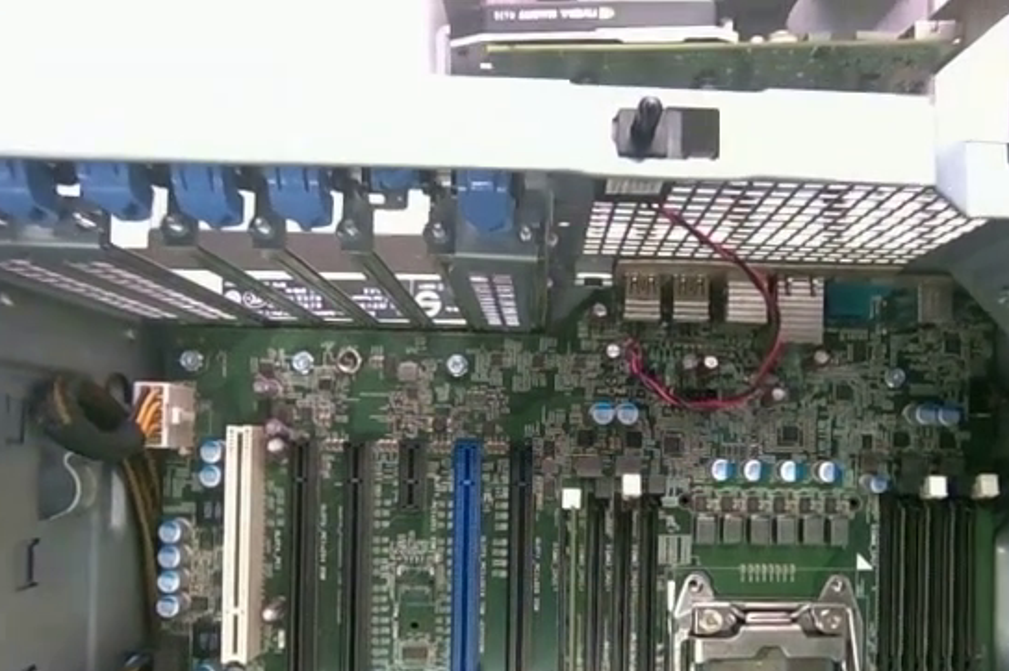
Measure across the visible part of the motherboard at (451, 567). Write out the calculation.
True span ≈ 27.6 cm
Edge pixels: (164, 598), (878, 522)
Apparent span = sqrt((878 - 164)^2 + (598 - 522)^2) = 718 px
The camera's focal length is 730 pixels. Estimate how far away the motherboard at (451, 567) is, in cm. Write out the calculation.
Depth = focal length * true span / apparent span = 730 * 27.6 / 718 = 28.1 cm
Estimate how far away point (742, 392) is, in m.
0.29
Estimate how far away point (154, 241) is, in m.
0.17
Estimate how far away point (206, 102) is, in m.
0.13
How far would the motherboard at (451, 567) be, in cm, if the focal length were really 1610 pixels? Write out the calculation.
Depth = focal length * true span / apparent span = 1610 * 27.6 / 718 = 61.9 cm
